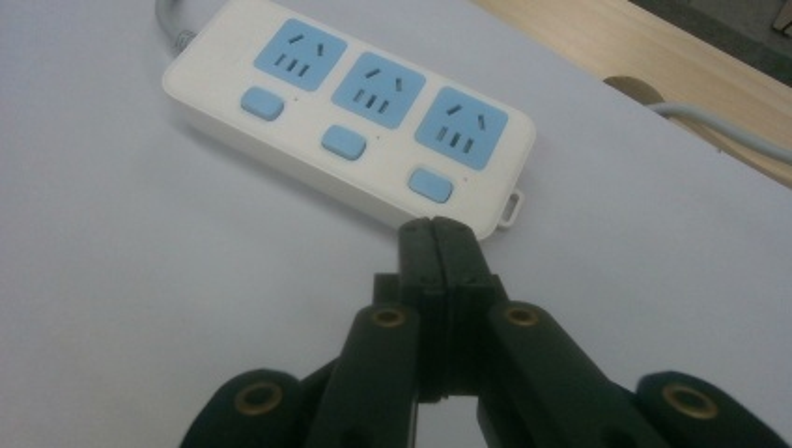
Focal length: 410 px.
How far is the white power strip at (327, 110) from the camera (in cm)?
19.8
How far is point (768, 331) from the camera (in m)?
0.191
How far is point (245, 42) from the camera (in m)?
0.195
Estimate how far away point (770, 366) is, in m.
0.186
